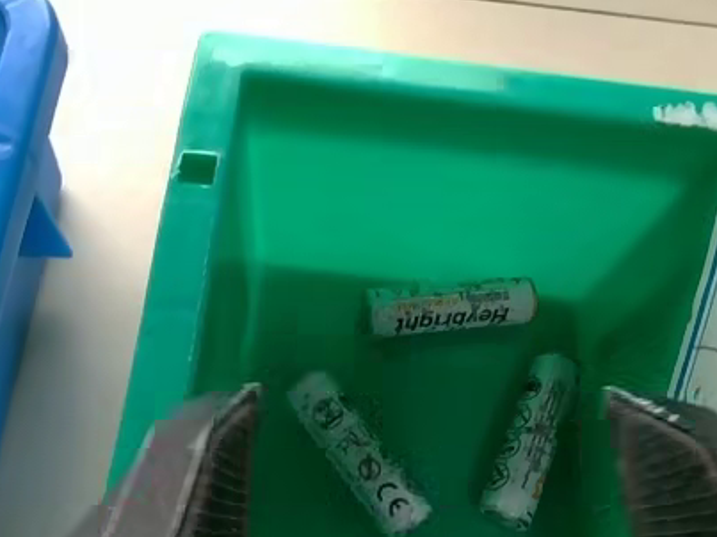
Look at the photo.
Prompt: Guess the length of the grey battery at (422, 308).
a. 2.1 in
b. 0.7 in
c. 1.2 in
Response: a.

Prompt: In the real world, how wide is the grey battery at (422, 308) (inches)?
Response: 0.5 in

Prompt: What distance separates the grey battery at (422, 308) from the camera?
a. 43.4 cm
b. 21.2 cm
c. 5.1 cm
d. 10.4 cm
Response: b.

